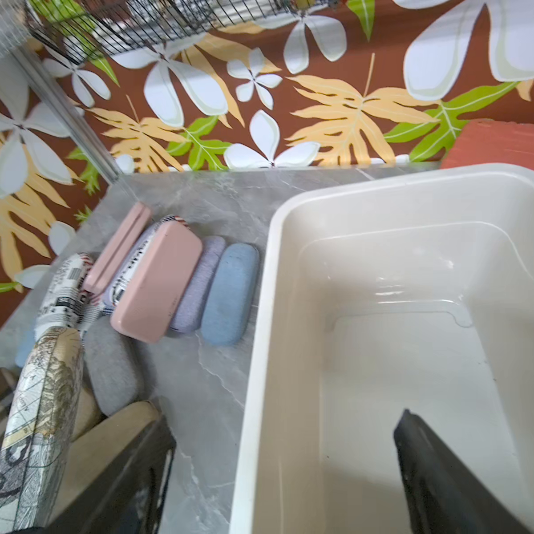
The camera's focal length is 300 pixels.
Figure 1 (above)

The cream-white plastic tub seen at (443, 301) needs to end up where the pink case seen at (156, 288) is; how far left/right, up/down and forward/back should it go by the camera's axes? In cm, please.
left 37.5 cm / up 1.2 cm / forward 5.1 cm
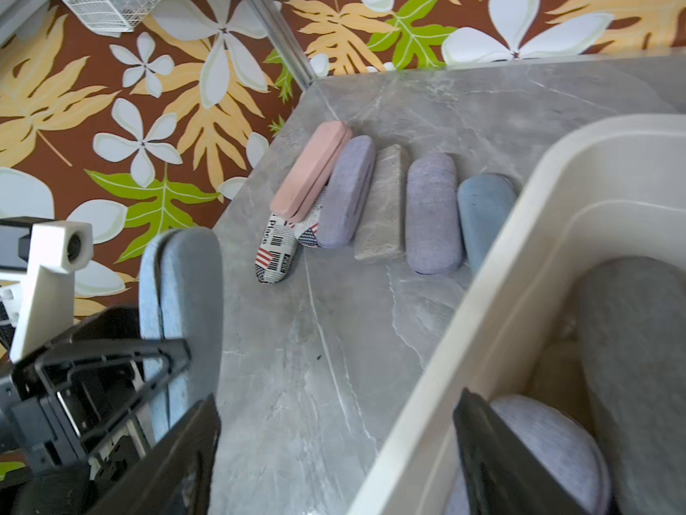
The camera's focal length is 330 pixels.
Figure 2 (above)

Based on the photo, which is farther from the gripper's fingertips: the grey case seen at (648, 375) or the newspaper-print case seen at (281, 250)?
the newspaper-print case
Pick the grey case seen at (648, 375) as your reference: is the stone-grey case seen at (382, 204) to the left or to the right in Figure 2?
left
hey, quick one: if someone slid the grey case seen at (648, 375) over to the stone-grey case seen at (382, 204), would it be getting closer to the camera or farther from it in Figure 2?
farther
